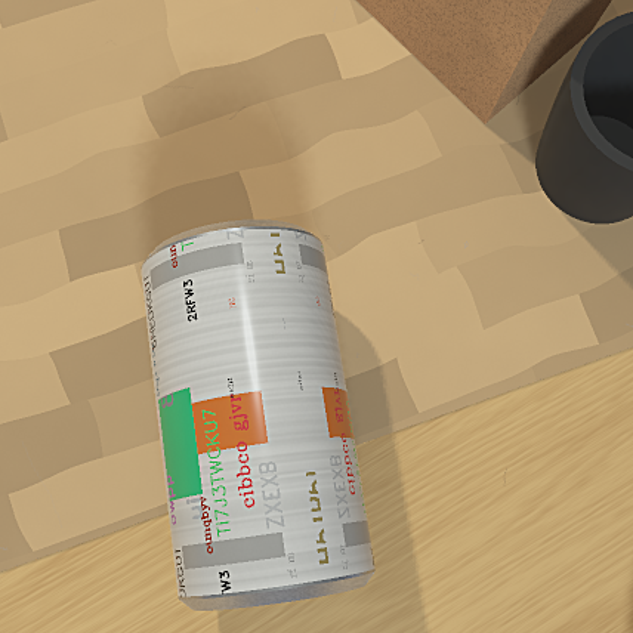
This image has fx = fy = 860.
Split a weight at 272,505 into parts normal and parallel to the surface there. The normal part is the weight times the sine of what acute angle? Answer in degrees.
86°
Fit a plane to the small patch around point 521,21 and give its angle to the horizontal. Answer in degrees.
90°
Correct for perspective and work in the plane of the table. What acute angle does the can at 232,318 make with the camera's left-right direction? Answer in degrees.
81°
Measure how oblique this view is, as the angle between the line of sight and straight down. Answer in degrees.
15°
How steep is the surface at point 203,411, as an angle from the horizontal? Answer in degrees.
29°
